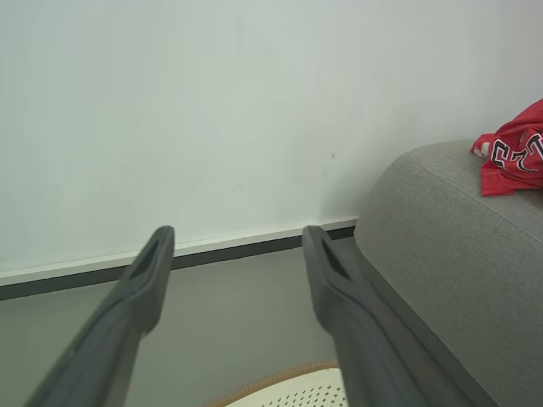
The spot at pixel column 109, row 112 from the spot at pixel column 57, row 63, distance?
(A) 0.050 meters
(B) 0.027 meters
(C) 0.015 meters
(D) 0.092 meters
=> D
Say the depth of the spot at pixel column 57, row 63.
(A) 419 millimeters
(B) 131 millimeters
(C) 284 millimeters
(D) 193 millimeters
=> A
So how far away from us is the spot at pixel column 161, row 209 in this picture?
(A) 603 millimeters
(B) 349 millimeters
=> A
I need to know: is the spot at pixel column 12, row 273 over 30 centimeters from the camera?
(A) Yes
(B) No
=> A
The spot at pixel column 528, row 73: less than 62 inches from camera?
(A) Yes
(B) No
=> A
